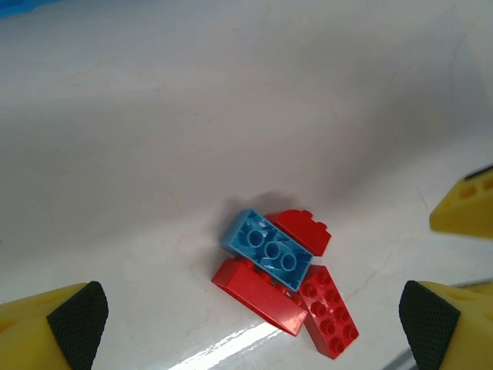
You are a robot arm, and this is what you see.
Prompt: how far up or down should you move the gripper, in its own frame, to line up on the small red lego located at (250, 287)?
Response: 7.6cm down

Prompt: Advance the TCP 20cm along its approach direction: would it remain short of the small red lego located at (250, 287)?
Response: no

